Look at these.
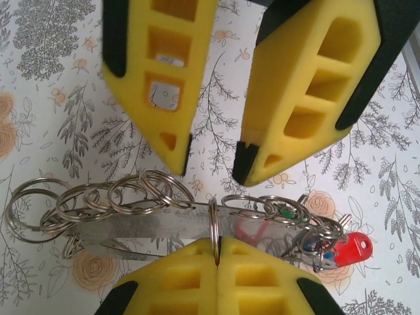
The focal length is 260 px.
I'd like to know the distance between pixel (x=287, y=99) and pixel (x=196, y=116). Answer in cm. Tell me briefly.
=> Going straight from pixel (x=287, y=99) to pixel (x=196, y=116) covers 19.2 cm.
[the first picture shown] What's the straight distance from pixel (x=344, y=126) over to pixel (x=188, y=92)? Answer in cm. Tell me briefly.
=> distance from pixel (x=344, y=126) to pixel (x=188, y=92) is roughly 4.8 cm
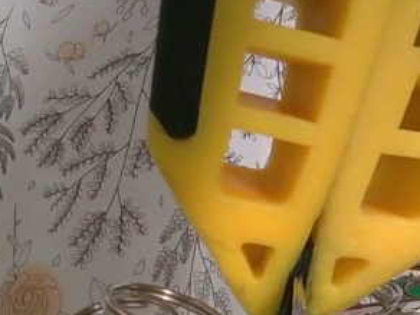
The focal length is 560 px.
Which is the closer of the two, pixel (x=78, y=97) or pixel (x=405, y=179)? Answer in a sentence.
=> Of pixel (x=78, y=97) and pixel (x=405, y=179), the shallower in depth is pixel (x=405, y=179).
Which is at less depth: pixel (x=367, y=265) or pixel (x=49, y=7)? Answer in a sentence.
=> When pixel (x=367, y=265) and pixel (x=49, y=7) are compared by distance to the camera, the closer is pixel (x=367, y=265).
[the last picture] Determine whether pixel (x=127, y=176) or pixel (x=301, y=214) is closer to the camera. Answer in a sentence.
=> For pixel (x=127, y=176) versus pixel (x=301, y=214), closer to the camera is pixel (x=301, y=214).
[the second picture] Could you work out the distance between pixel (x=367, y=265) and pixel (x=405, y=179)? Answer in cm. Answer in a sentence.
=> A straight line from pixel (x=367, y=265) to pixel (x=405, y=179) would be 1.4 cm long.
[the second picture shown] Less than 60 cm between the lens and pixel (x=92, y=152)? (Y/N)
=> Y
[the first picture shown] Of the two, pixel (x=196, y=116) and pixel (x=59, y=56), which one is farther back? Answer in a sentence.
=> As for pixel (x=196, y=116) and pixel (x=59, y=56), the farther away is pixel (x=59, y=56).
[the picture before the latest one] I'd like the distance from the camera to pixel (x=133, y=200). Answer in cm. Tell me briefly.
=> Pixel (x=133, y=200) has a depth from the camera of 23.6 cm.
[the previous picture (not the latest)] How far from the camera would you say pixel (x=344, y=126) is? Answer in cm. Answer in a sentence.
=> The estimated depth of pixel (x=344, y=126) from the camera is 7.8 cm.
